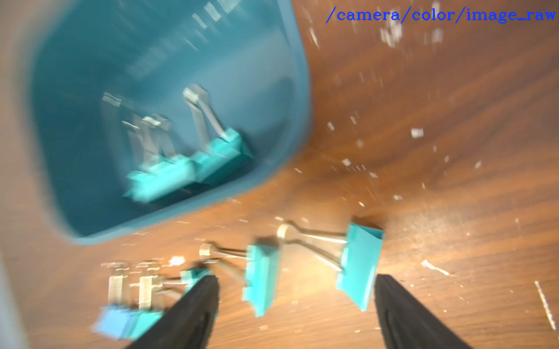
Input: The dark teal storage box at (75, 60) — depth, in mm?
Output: 185 mm.
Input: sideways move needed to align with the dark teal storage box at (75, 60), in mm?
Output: 204 mm left, more or less.
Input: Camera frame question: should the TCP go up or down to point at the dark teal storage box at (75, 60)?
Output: It has to go up to point at the dark teal storage box at (75, 60).
